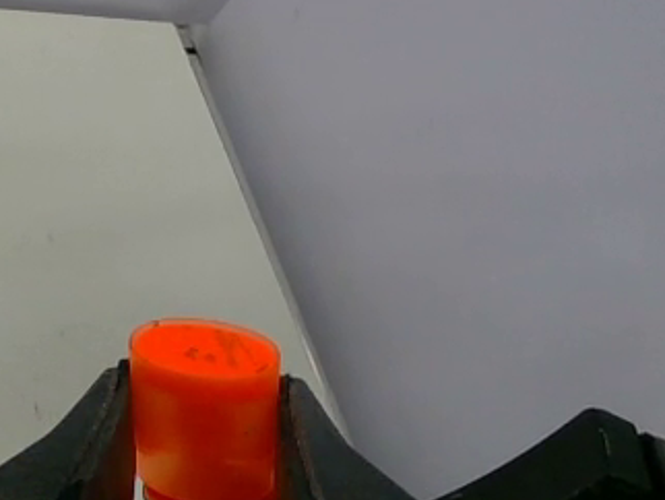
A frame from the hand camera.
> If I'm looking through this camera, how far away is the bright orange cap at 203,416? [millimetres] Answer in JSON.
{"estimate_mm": 132}
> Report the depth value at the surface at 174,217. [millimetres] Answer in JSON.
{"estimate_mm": 687}
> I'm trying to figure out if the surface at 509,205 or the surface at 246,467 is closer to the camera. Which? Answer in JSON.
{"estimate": "surface at 246,467"}
